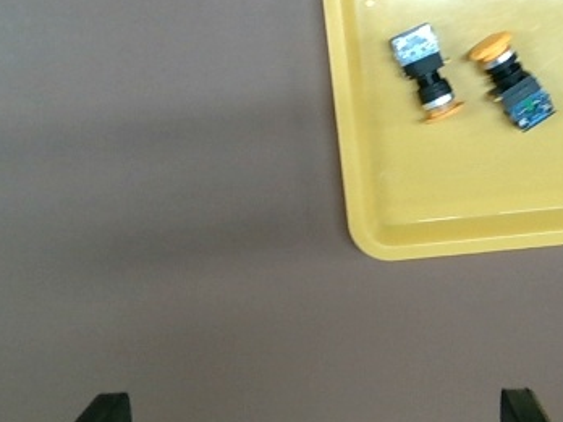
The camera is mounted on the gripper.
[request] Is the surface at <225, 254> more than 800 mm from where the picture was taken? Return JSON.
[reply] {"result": false}
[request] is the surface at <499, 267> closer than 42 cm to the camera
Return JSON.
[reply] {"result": false}
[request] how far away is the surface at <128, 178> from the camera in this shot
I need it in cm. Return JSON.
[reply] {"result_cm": 58.9}
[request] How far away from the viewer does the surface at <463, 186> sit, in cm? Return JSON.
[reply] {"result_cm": 55.2}
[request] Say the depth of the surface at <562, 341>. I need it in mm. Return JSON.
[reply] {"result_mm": 584}
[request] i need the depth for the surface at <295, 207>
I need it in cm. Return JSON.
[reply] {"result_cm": 57.8}
